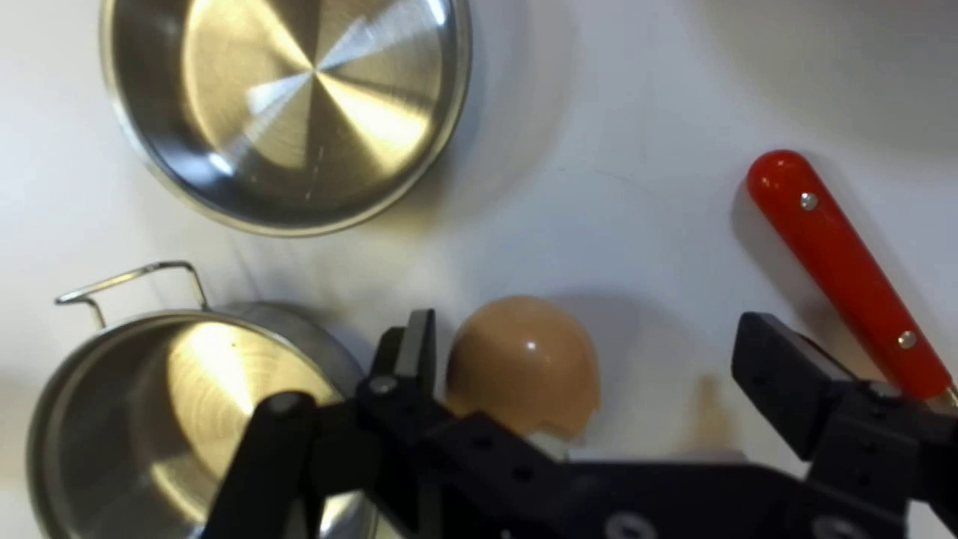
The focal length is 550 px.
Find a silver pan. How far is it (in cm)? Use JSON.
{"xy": [299, 112], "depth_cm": 17.0}
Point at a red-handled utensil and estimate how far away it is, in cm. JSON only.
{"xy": [846, 263], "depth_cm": 15.7}
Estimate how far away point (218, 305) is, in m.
0.183
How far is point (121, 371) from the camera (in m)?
0.175
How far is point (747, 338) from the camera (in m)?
0.156
